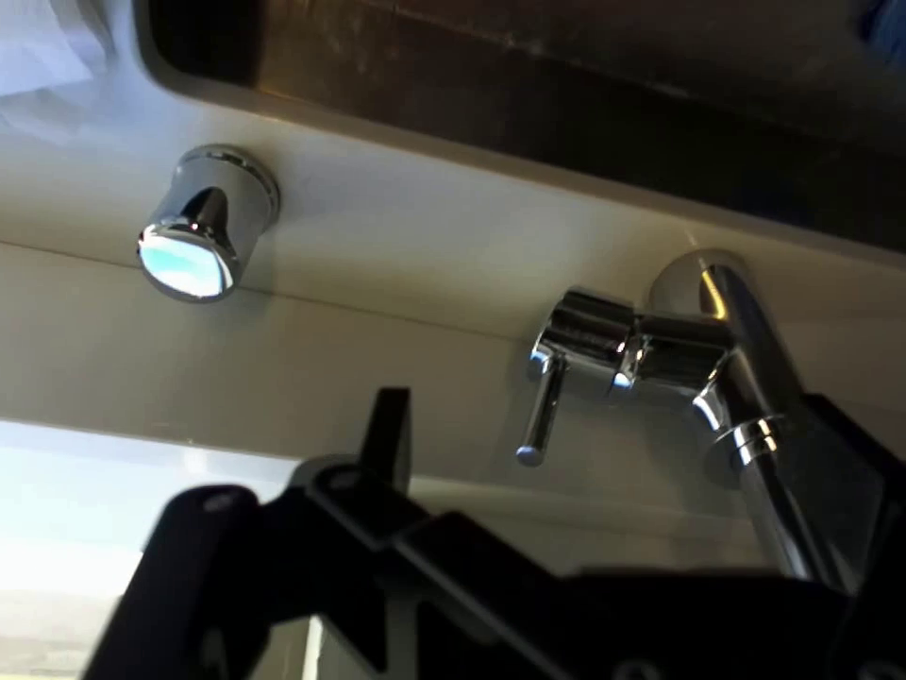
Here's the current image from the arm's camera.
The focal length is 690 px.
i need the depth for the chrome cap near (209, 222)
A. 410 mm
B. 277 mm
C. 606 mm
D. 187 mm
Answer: B
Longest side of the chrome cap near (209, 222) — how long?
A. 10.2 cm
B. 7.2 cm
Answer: B
